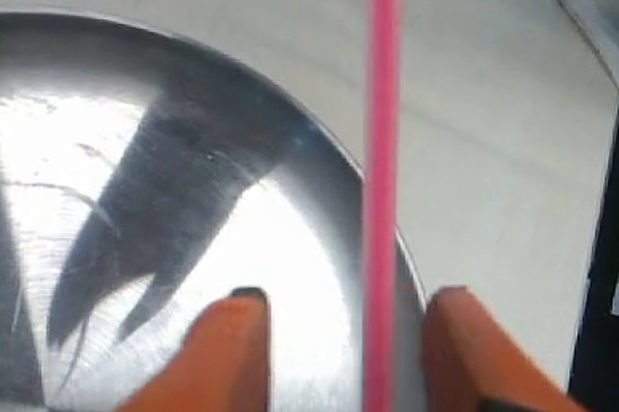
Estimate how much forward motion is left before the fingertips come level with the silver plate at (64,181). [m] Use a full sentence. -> Depth-wise, along the approach, the silver plate at (64,181) lies in front of the fingers by 0.144 metres.
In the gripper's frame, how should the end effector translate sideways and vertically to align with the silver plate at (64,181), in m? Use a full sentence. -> In the gripper's frame, pointing the fingers straight at the silver plate at (64,181) calls for a shift of 0.098 metres to the left and 0.037 metres down.
